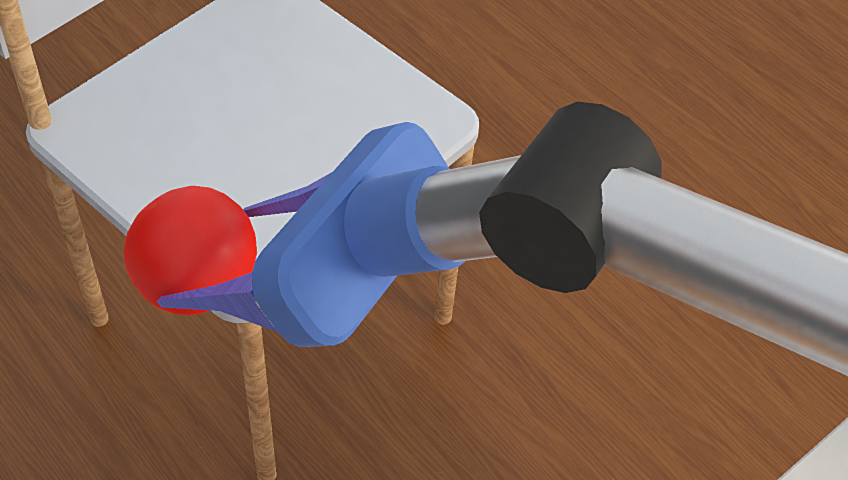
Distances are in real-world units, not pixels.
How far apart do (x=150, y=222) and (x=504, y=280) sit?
136.5cm

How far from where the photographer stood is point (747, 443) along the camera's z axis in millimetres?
1834

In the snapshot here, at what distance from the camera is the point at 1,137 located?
2.110 m

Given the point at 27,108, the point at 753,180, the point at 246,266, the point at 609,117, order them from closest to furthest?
the point at 609,117, the point at 246,266, the point at 27,108, the point at 753,180

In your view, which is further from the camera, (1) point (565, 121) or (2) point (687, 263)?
(1) point (565, 121)

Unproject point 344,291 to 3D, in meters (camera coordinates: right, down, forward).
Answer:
(-0.036, 0.024, 0.559)

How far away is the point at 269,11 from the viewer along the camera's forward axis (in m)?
1.672

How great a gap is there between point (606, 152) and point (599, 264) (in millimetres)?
44

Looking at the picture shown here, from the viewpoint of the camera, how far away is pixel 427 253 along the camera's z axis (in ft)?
1.752

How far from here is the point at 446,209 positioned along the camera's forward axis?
51.7 centimetres

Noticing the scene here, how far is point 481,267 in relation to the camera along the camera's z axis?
2.000 meters

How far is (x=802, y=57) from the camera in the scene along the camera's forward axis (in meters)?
2.331

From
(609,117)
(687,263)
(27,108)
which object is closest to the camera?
(687,263)

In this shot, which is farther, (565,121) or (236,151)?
(236,151)

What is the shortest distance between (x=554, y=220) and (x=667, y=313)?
1.546 m

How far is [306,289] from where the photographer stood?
0.543m

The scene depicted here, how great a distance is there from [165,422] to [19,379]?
0.235 m

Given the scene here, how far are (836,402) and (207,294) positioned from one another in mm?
1492

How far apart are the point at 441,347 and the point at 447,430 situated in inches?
5.68

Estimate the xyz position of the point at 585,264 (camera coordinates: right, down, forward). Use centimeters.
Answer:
(6.2, 0.9, 47.2)

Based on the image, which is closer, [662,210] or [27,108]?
[662,210]

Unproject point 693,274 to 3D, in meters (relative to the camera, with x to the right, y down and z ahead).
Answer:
(0.099, 0.013, 0.449)

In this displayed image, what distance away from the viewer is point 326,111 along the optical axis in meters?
1.569
